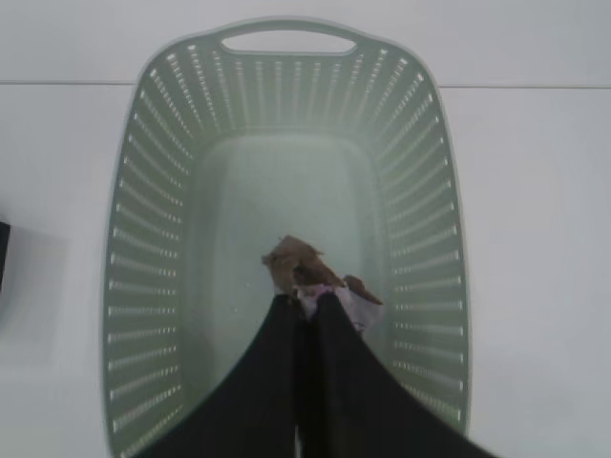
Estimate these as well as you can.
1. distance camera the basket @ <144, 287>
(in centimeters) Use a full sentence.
The distance between the lens and the basket @ <144, 287> is 23.4 centimeters.
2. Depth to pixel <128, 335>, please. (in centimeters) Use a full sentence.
The range from the camera to pixel <128, 335> is 21.2 centimeters.
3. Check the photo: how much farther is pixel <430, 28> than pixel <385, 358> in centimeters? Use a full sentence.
Pixel <430, 28> is farther from the camera than pixel <385, 358> by 6.9 centimeters.
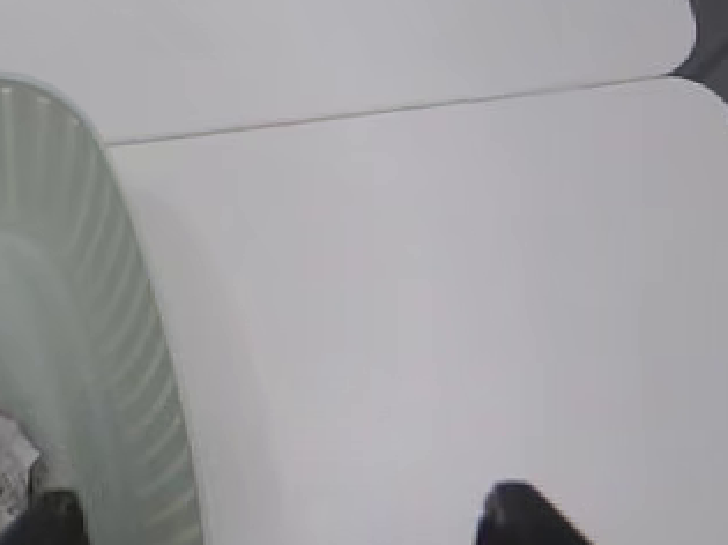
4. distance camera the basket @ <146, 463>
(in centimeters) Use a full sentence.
The distance between the lens and the basket @ <146, 463> is 37.6 centimeters.
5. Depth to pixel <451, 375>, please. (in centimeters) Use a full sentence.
The range from the camera to pixel <451, 375> is 45.6 centimeters.
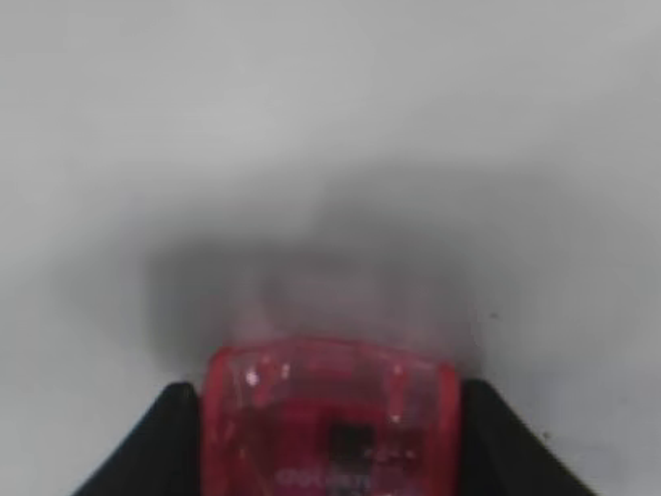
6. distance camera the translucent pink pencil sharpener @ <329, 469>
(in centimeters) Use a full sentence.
The distance between the lens and the translucent pink pencil sharpener @ <329, 469> is 10.6 centimeters.
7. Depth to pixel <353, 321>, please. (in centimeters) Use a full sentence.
The range from the camera to pixel <353, 321> is 12.0 centimeters.
